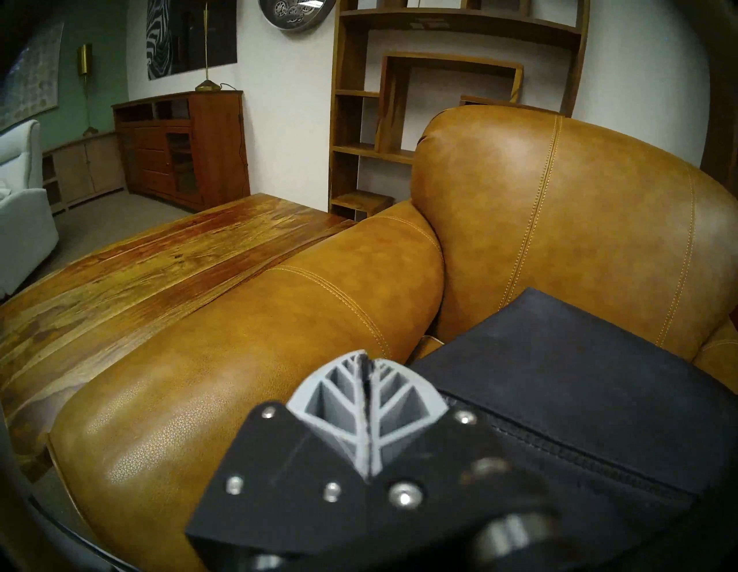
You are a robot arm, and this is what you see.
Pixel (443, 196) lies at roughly 22.3 inches from the camera.
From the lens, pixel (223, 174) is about 82.7 inches away.
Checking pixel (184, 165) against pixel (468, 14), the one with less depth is pixel (468, 14).
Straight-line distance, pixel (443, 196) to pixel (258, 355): 18.5 inches.
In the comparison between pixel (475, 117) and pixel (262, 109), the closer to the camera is pixel (475, 117).
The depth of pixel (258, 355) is 10.6 inches.
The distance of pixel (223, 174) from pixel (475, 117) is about 83.2 inches.
